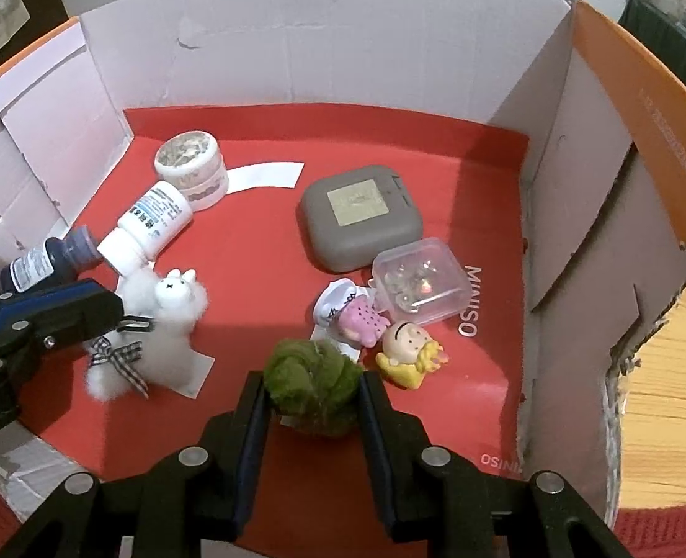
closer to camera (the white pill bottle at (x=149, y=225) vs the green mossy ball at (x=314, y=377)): the green mossy ball
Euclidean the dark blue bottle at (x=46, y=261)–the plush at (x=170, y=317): 83 millimetres
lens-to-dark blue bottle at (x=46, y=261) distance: 148 millimetres
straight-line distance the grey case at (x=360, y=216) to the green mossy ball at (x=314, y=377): 75 millimetres
